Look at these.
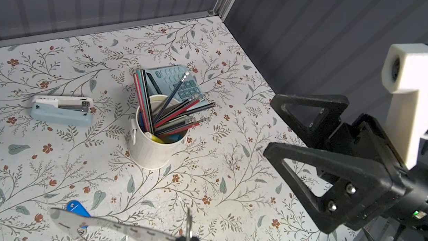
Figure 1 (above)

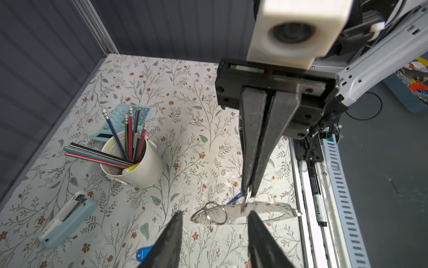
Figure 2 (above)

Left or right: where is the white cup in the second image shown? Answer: left
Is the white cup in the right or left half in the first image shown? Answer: left
